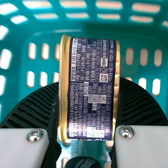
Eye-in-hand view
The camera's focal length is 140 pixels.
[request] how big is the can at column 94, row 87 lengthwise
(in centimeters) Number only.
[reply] 8.2
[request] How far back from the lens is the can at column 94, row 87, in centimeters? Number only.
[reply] 10.8
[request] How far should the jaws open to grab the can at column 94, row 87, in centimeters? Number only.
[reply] 4.7
